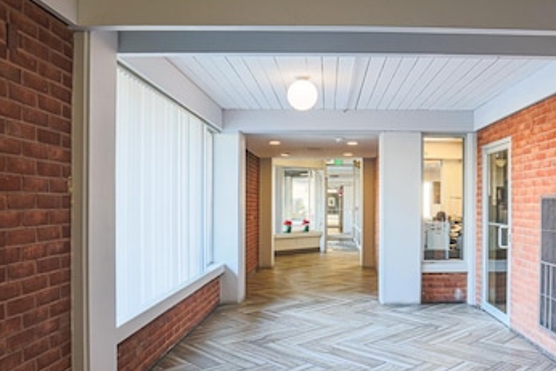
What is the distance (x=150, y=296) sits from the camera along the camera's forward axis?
144 inches

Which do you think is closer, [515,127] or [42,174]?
[42,174]

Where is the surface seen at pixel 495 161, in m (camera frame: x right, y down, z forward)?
(2.61, -0.29, 4.82)

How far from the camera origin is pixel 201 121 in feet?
17.2

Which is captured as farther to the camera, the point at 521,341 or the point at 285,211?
the point at 285,211

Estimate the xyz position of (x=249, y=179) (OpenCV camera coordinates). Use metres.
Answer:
(-0.46, -0.10, 8.31)

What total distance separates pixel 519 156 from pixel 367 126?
1922 mm

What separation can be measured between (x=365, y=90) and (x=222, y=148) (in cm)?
220

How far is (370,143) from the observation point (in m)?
6.95

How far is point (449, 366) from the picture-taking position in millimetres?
3259

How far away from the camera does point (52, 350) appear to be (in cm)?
228

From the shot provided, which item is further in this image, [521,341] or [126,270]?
[521,341]

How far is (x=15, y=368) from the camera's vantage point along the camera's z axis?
203cm

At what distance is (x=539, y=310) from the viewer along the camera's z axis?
3.62 meters

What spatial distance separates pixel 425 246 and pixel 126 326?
3957 millimetres

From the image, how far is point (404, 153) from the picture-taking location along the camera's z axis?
543 centimetres

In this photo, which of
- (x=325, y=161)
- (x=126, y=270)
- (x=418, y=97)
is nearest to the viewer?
(x=126, y=270)

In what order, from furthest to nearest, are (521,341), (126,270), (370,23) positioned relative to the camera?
(521,341) → (126,270) → (370,23)

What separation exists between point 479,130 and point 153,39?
158 inches

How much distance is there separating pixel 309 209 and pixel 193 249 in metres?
8.27

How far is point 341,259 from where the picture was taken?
10.1m

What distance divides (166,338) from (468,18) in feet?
11.2

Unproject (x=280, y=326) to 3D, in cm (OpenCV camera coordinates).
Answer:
(5, 155, 465)
